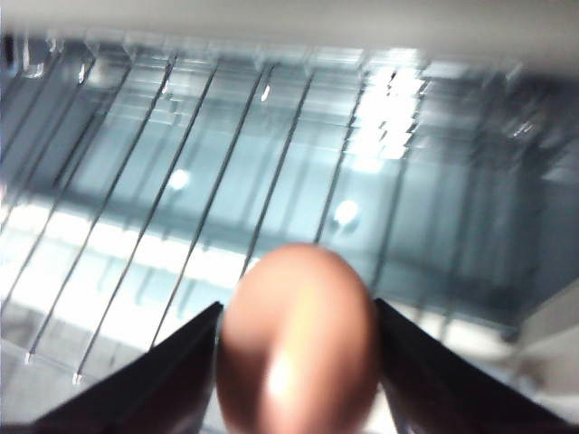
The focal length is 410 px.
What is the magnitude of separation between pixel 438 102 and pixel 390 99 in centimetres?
2.4

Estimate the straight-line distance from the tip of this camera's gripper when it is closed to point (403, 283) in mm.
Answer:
81

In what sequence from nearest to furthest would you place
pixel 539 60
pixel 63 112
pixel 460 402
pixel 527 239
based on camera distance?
pixel 460 402 → pixel 539 60 → pixel 527 239 → pixel 63 112

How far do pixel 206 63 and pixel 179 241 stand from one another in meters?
0.11

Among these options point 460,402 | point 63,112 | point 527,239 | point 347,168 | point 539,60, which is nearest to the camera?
point 460,402

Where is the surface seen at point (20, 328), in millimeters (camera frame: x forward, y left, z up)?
(248, 167, -69)

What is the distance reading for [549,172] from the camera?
0.19 m

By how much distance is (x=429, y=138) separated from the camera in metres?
0.21

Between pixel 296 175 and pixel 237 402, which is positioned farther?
pixel 296 175

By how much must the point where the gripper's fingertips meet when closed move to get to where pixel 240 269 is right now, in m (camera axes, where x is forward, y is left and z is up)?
(0.069, 0.028, 0.004)

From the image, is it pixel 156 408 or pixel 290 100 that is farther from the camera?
pixel 290 100

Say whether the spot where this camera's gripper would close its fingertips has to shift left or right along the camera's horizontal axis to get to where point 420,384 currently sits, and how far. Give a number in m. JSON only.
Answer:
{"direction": "right", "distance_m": 0.024}

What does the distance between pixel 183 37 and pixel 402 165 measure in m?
0.14

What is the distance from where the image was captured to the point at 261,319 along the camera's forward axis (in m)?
0.10

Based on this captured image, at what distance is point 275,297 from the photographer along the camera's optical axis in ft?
0.32

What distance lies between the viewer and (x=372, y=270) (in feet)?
0.63

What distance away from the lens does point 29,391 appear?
0.23 m

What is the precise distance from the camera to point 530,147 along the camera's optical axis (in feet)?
0.65

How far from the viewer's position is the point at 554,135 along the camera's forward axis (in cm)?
18.9

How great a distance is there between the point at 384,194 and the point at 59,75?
20.3cm

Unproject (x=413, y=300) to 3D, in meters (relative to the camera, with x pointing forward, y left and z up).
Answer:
(0.183, -0.053, -0.038)

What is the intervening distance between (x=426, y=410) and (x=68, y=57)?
267mm

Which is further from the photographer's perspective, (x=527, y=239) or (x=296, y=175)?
(x=296, y=175)

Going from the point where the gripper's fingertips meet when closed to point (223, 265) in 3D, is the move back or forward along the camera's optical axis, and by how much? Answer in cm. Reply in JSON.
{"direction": "forward", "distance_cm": 7.3}

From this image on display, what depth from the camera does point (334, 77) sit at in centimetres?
21.8

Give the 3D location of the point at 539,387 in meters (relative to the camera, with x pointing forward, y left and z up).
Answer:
(0.144, -0.086, -0.061)

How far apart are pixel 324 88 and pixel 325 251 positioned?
136 millimetres
